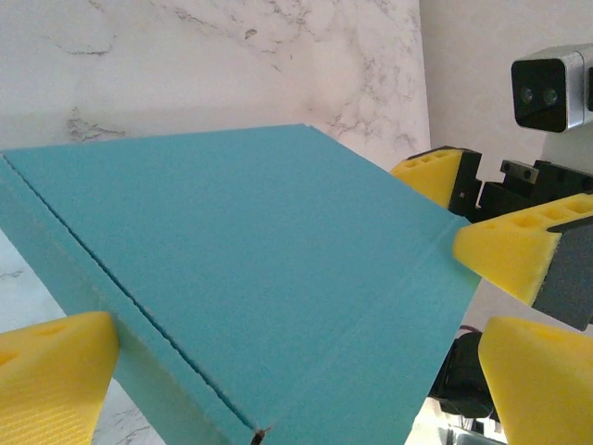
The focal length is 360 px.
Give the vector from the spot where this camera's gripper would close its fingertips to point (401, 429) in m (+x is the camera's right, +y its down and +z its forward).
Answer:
(0.027, 0.026, 0.001)

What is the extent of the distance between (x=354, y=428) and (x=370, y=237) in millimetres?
81

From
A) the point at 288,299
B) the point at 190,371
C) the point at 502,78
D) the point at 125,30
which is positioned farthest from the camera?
the point at 502,78

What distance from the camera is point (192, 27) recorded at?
0.713 feet

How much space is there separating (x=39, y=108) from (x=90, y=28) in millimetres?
48

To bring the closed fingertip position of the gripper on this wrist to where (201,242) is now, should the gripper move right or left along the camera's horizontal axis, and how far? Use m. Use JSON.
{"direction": "left", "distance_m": 0.032}

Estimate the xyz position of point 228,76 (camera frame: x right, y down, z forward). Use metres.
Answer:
(-0.045, -0.097, 0.242)

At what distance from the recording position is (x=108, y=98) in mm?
178

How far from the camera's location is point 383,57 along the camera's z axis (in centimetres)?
44.8

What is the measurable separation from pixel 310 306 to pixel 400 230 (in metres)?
0.07

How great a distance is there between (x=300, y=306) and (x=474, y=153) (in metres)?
0.21

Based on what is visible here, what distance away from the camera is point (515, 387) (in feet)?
0.27

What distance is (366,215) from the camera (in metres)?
0.17

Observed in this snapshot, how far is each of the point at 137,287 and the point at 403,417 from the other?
8.1 centimetres

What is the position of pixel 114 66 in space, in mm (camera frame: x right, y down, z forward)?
(-90, -77, 180)

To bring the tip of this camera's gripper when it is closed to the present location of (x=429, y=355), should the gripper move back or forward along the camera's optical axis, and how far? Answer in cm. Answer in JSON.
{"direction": "forward", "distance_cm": 2.5}

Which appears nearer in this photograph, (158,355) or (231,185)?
(158,355)

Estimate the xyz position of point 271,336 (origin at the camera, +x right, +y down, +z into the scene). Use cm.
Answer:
(-0.6, 3.1, 9.8)

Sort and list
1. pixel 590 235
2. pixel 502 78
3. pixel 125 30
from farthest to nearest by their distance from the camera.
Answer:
pixel 502 78 → pixel 125 30 → pixel 590 235

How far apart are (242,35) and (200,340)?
0.744ft

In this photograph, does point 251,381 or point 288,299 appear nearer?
point 251,381

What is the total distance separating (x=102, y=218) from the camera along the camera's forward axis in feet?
0.38

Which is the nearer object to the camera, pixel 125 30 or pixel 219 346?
pixel 219 346

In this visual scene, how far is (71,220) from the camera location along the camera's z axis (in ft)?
0.36

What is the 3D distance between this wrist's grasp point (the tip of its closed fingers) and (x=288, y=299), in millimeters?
17

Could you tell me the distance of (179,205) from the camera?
13.2 cm

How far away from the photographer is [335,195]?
0.582ft
